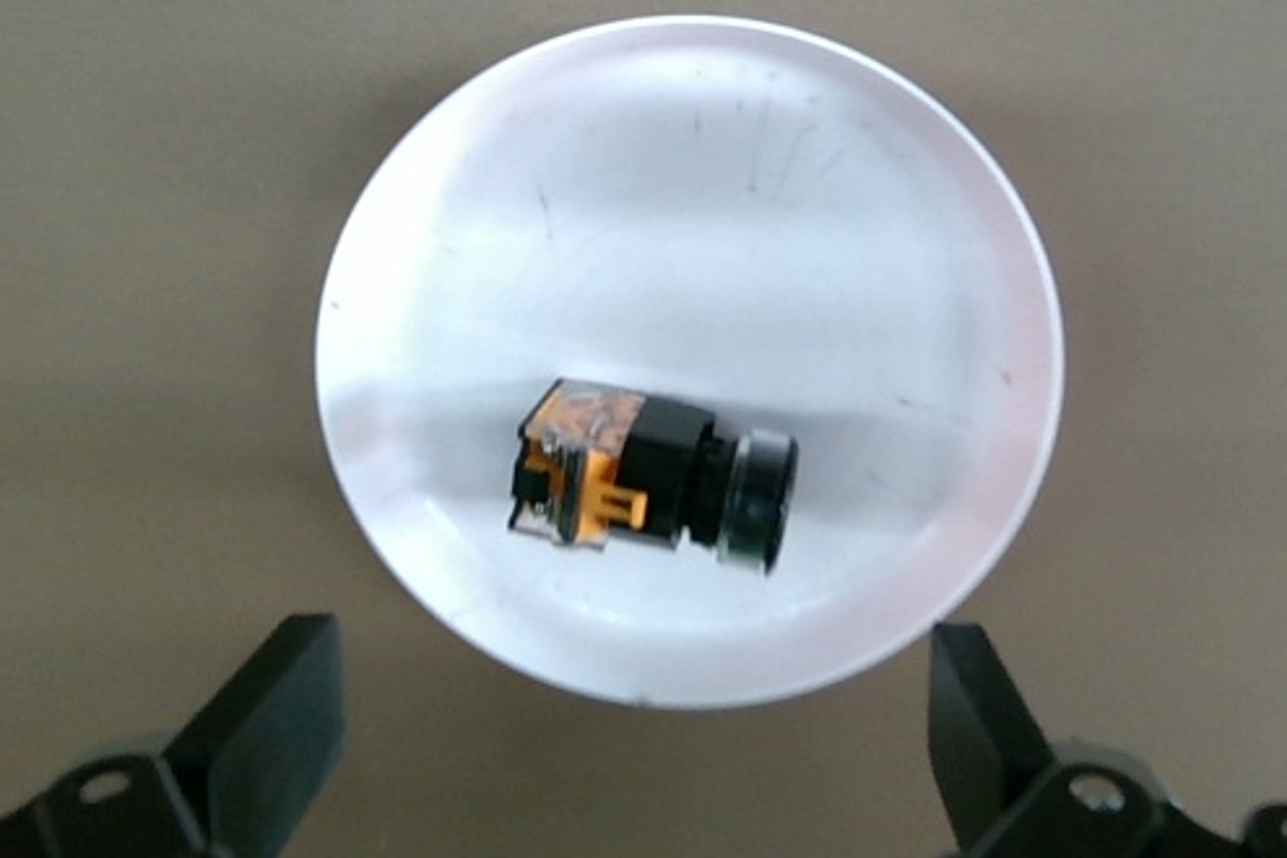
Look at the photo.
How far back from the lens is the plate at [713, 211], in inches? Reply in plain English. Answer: The plate at [713, 211] lies at roughly 10.1 inches from the camera.
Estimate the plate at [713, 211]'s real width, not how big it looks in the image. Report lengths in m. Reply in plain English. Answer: The width of the plate at [713, 211] is 0.185 metres.
